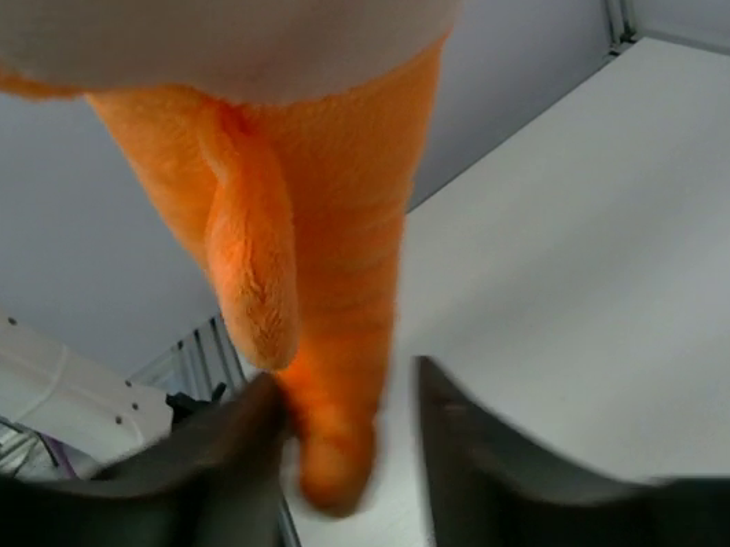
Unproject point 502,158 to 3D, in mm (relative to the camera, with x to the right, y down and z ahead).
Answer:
(182, -151, 717)

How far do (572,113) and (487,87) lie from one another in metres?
0.130

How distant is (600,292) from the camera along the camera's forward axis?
1.689 feet

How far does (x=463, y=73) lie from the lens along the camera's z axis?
2.459ft

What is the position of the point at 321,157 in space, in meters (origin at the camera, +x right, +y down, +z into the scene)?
(-0.007, -0.019, 0.087)

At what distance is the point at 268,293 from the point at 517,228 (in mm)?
573

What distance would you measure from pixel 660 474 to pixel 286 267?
0.409 metres

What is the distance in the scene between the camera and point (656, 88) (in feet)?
2.172

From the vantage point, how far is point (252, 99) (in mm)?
79

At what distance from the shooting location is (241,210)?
8.4cm

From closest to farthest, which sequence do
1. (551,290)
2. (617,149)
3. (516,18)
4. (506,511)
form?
(506,511), (551,290), (617,149), (516,18)

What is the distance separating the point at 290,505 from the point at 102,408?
8.32 inches

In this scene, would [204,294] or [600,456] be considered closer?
[600,456]

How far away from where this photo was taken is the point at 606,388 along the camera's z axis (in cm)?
45.1

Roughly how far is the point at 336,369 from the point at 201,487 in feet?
0.167

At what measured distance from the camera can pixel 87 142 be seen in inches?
24.04

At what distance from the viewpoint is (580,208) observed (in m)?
0.595

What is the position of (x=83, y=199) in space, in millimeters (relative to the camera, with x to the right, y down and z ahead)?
(-335, -87, 640)

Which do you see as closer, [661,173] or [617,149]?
[661,173]

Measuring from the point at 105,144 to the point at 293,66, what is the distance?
627 mm

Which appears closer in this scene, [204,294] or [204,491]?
[204,491]

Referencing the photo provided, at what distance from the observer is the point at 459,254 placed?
0.638m

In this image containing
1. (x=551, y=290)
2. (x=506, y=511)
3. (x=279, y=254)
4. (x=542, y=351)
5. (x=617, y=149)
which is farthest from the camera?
(x=617, y=149)
